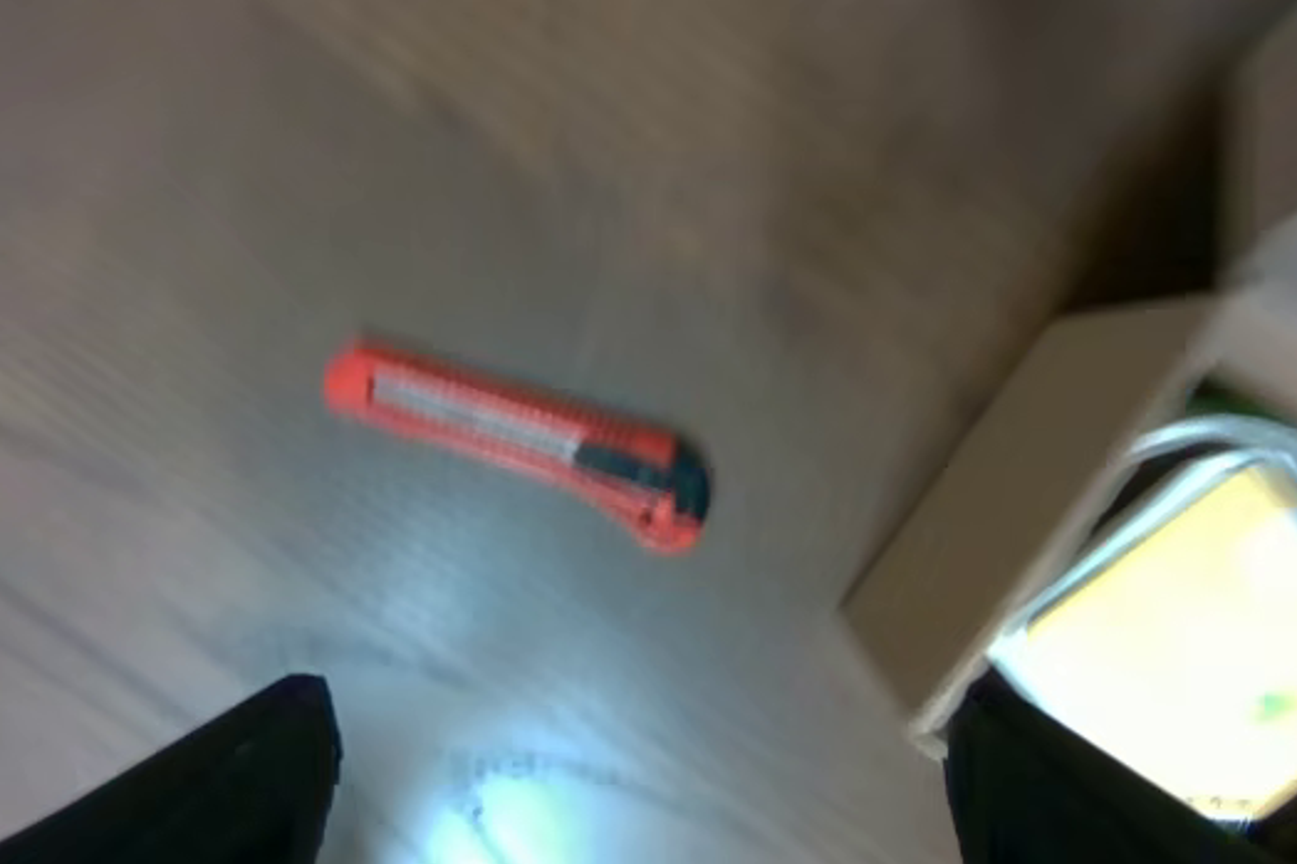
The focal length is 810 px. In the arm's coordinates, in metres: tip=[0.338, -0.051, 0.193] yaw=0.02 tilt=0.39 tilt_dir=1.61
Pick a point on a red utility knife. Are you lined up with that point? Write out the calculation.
Red utility knife: pixel (622, 461)
Spot straight below the gripper: (639, 500)
Error right in the image: about -0.007 m
Error up in the image: about 0.014 m
Image right, in the arm's axes = (cos(yaw), sin(yaw)) = (cos(0.02), sin(0.02)) = (1.000, 0.020)
Image up, in the arm's axes = (-sin(yaw), cos(yaw)) = (-0.020, 1.000)
Move = error right * image right + error up * image up = -0.007 * (1.000, 0.020) + 0.014 * (-0.020, 1.000) = (-0.007, 0.014) m
New position = tip + move = (0.338, -0.051) + (-0.007, 0.014) = (0.331, -0.037) m
Distance to move = sqrt((-0.007)^2 + 0.014^2) = 0.016 m
Lined up (within 0.02 m)? 0.016 < 0.02, so yes
